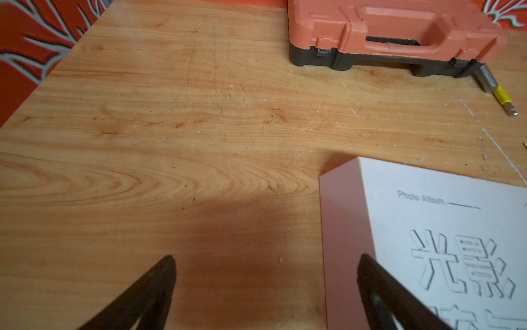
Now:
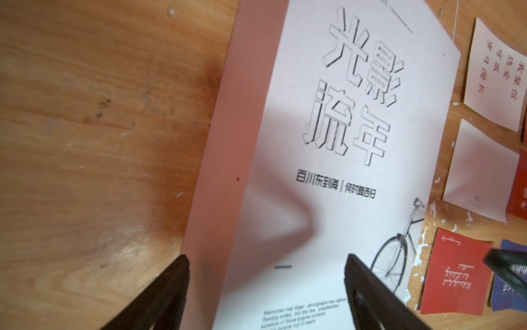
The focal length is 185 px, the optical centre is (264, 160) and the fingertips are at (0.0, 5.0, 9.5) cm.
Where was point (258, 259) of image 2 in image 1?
out of view
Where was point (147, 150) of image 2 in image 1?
out of view
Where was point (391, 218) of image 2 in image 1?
out of view
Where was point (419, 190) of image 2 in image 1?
out of view
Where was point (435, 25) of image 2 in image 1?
[497, 188]
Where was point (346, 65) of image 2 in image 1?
[442, 277]
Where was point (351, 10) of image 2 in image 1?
[419, 227]
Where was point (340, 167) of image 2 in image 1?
out of view
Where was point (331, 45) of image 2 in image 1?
[420, 267]
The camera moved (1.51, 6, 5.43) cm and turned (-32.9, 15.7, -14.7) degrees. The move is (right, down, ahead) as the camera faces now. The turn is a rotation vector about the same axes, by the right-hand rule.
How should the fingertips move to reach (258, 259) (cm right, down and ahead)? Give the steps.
Same point in image 1: out of view, so can't triangulate
Estimated depth ~ 10.9 cm
Right of the camera ~ -0.4 cm
Down from the camera ~ 5.5 cm
Offset = (right, down, depth) - fingertips = (-0.4, 5.5, 10.9) - (0.0, 5.0, 9.5) = (-0.4, 0.5, 1.4) cm
Is that point where the fingertips would close? maybe
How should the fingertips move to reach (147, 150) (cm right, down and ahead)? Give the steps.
Same point in image 1: out of view, so can't triangulate
Estimated depth ~ 10.8 cm
Right of the camera = (x - centre x) * depth / focal length = (147 - 264) * 10.8 / 185 = -6.8 cm
Down from the camera = (y - centre y) * depth / focal length = (150 - 160) * 10.8 / 185 = -0.6 cm
Offset = (right, down, depth) - fingertips = (-6.8, -0.6, 10.8) - (0.0, 5.0, 9.5) = (-6.8, -5.6, 1.3) cm
Is that point where the fingertips would close? no
